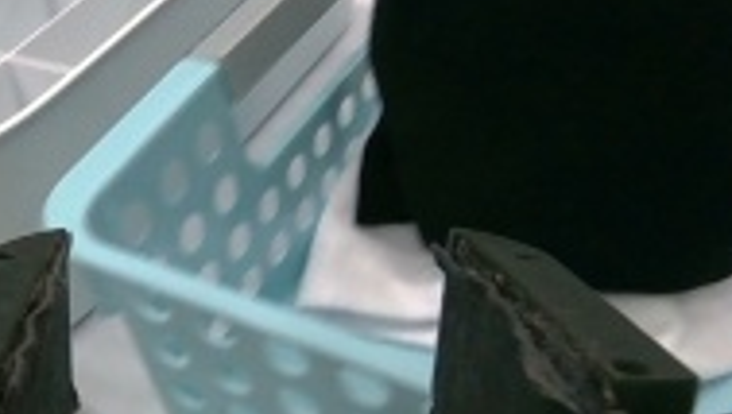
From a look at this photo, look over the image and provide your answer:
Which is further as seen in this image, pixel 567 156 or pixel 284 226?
pixel 284 226

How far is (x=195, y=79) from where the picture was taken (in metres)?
0.19

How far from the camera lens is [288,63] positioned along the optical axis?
231mm

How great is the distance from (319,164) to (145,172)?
3.02 inches

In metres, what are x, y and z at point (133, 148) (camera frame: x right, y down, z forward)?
(-0.049, -0.012, 0.171)

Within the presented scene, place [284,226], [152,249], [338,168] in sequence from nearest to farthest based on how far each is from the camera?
[152,249] < [284,226] < [338,168]

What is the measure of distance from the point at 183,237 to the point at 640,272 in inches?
4.35

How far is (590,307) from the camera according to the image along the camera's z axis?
8.9 cm

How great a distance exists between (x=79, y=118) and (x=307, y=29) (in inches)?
2.52

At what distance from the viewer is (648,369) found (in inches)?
3.04

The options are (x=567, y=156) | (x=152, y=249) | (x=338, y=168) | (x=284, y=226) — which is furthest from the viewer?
(x=338, y=168)

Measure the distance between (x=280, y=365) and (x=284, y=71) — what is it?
0.340 ft

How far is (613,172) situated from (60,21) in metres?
0.18

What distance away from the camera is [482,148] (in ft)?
0.70

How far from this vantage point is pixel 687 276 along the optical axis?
0.728ft

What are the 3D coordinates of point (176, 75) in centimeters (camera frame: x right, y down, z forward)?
(-4.4, -3.1, 19.2)

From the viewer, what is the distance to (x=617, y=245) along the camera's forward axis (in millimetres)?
216

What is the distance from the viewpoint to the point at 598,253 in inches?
8.56

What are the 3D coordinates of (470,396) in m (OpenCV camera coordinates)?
(0.011, 0.021, 0.098)

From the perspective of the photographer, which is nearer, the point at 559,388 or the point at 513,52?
the point at 559,388

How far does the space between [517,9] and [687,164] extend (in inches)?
1.99

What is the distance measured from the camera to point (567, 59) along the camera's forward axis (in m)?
0.20
